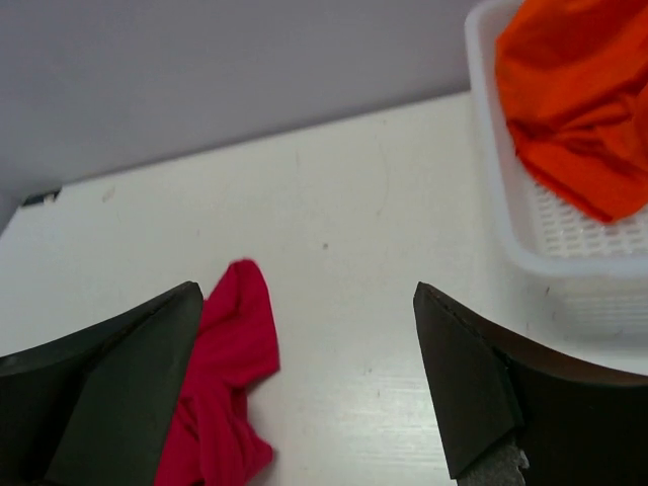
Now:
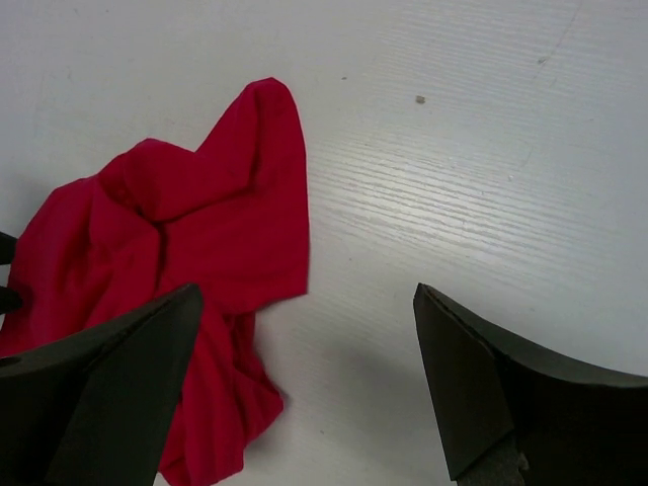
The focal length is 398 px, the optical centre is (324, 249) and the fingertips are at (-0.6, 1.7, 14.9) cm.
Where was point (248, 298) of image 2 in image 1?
[240, 377]
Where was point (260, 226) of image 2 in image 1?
[245, 335]
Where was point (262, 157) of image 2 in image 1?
[242, 297]
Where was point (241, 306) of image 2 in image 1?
[236, 379]
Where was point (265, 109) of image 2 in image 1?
[241, 273]
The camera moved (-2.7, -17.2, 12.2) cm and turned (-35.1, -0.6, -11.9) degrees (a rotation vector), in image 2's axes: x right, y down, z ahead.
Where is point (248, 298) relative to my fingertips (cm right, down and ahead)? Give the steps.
Same point in image 1: (240, 377)
Lens distortion: small
Without the rotation = (240, 377) rotated by (35.1, 0.6, 11.9) degrees = (245, 107)
Shift in y = 107 - 298 = -191 px
Pixels from centre = 107 - 249 = -142 px
Depth = (focal length · move down - pixels from centre · move ahead) / shift = (398 · (-17.2) - (-142) · 12.2) / (-191) = (-6845.6 - (-1732.4)) / (-191) = -5113.2 / (-191) = 26.8 cm
Right of the camera = (x - centre x) · depth / focal length = (248 - 324) · 26.8 / 398 = -5.1 cm
Down from the camera = (y - centre y) · depth / focal length = (298 - 249) · 26.8 / 398 = 3.3 cm
Offset = (right, down, depth) - fingertips = (-5.1, 3.3, 26.8) - (-0.6, 1.7, 14.9) = (-4.5, 1.6, 11.9) cm
Between the fingers? no
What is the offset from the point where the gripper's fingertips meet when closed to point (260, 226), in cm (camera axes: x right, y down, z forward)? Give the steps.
Same point in image 1: (245, 335)
Lens distortion: small
Without the rotation = (245, 335) rotated by (35.1, 0.6, 11.9) degrees = (254, 63)
Shift in y = 63 - 226 = -163 px
Pixels from centre = 63 - 249 = -186 px
Depth = (focal length · move down - pixels from centre · move ahead) / shift = (398 · (-17.2) - (-186) · 12.2) / (-163) = (-6845.6 - (-2269.2)) / (-163) = -4576.4 / (-163) = 28.1 cm
Right of the camera = (x - centre x) · depth / focal length = (260 - 324) · 28.1 / 398 = -4.5 cm
Down from the camera = (y - centre y) · depth / focal length = (226 - 249) · 28.1 / 398 = -1.6 cm
Offset = (right, down, depth) - fingertips = (-4.5, -1.6, 28.1) - (-0.6, 1.7, 14.9) = (-3.9, -3.3, 13.2) cm
Between the fingers? no
